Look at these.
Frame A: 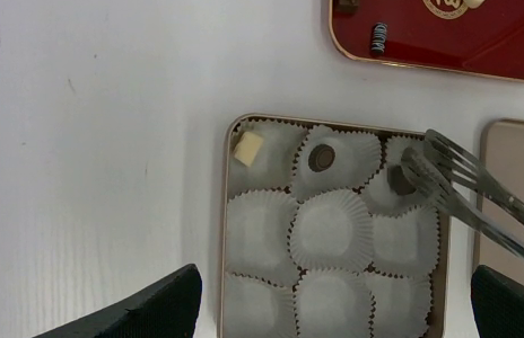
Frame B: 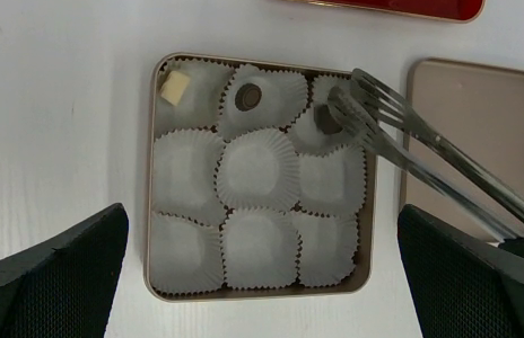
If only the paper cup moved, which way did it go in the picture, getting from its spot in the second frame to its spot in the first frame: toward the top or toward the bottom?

toward the bottom

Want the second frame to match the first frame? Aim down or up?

up

